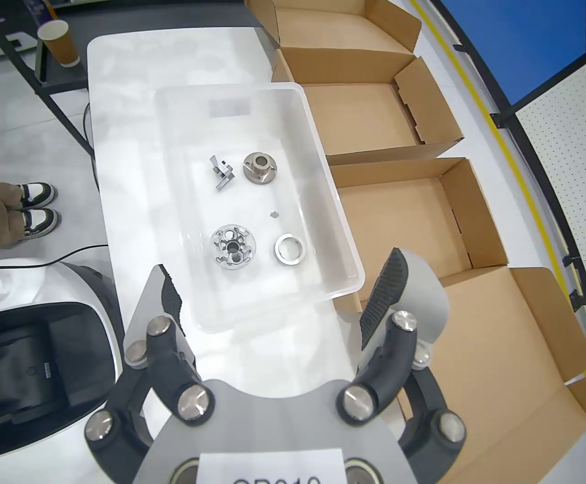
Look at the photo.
I need the width of the flanged hub. [cm] Answer in JSON. -> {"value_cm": 5.5}
Estimate, in the real 3D scene, the distance from the tray at (315, 137) to the flanged hub at (259, 168). [cm] Answer in JSON. -> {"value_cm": 10.0}
In three-dimensional space, how far apart are the flat disc at (234, 245) and the small jagged bracket at (222, 174) (cm)? Answer in JSON. -> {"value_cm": 12.8}
